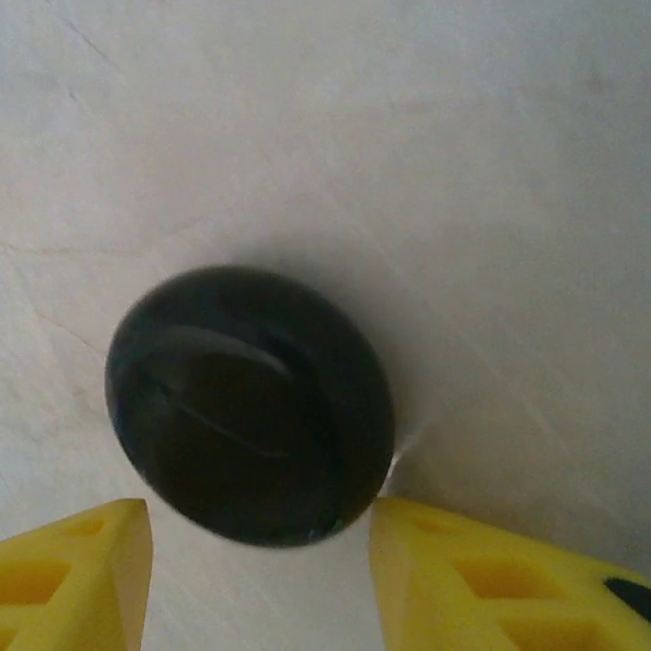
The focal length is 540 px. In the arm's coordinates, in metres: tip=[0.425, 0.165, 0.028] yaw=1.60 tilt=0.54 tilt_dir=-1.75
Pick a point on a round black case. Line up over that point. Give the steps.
Round black case: at (251, 404)
Spot straight below the gripper: (258, 526)
Offset right in the image ≈ 0.003 m
Offset up in the image ≈ 0.027 m
Image right, in the arm's axes = (cos(yaw), sin(yaw)) = (cos(1.60), sin(1.60)) = (-0.029, 1.000)
Image up, in the arm's axes = (-sin(yaw), cos(yaw)) = (-1.000, -0.029)
Move = offset right · image right + offset up · image up = 0.003 · (-0.029, 1.000) + 0.027 · (-1.000, -0.029) = (-0.027, 0.002) m
Target = tip + move = (0.425, 0.165) + (-0.027, 0.002) = (0.398, 0.167) m
Distance to move = √((-0.027)² + 0.002²) = 0.027 m
Lined up to begin with (within 0.02 m)? 0.027 ≥ 0.02, so no
